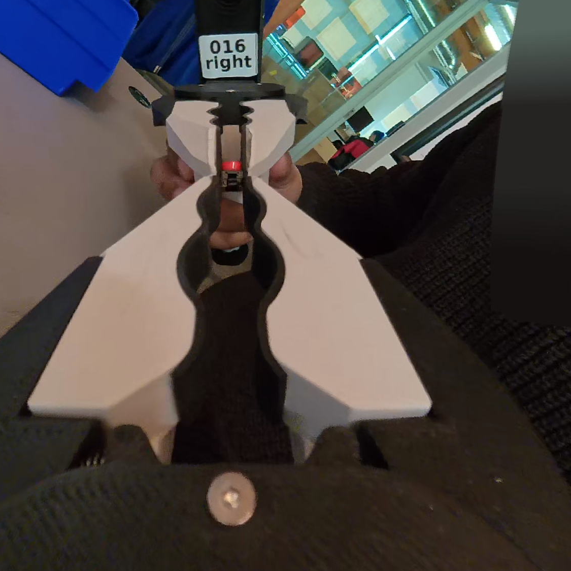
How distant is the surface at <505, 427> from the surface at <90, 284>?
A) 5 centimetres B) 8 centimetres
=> B)
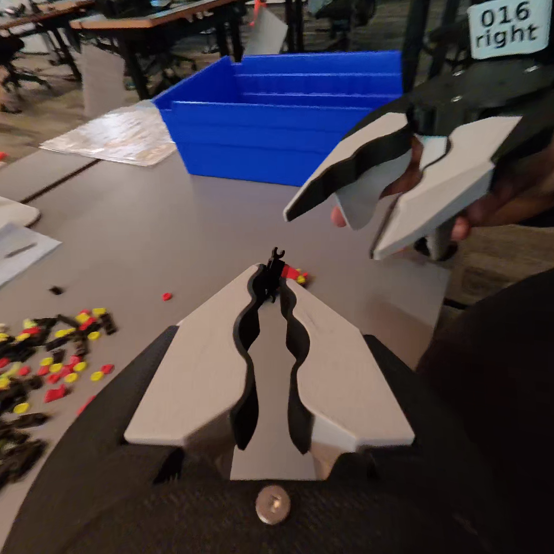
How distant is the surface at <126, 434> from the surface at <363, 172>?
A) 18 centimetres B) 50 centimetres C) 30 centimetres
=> A)
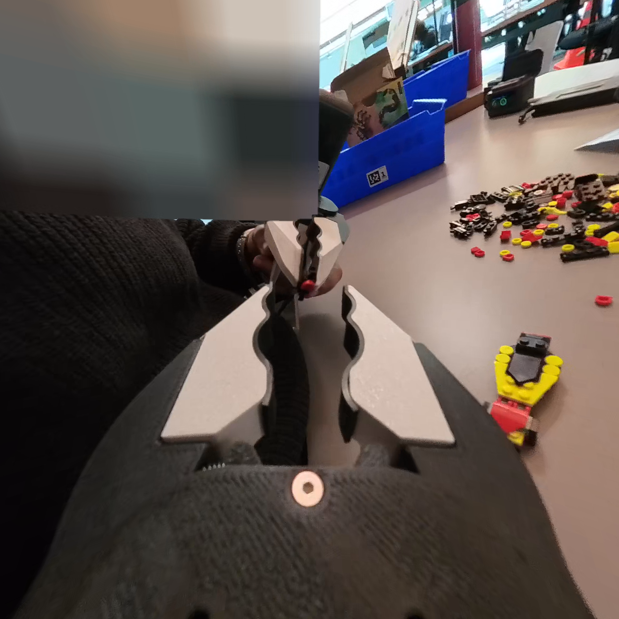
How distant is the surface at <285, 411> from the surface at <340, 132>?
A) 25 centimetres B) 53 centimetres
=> A)
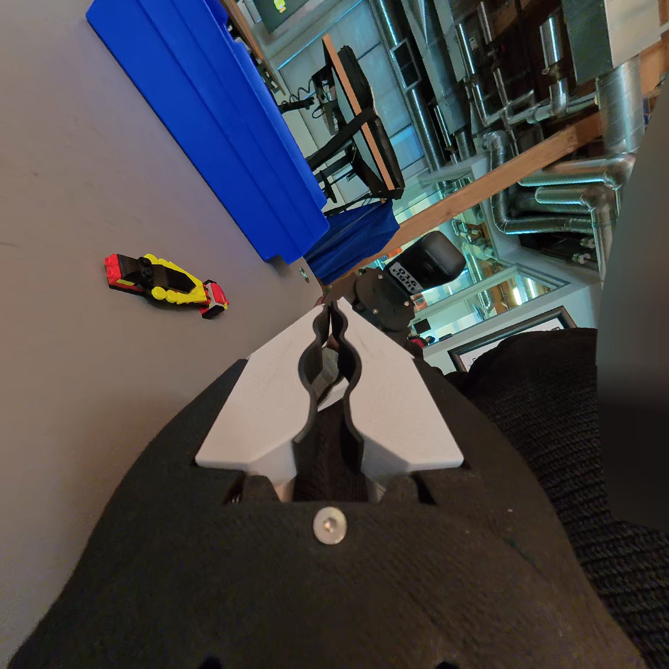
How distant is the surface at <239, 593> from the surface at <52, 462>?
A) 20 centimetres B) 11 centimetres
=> B)
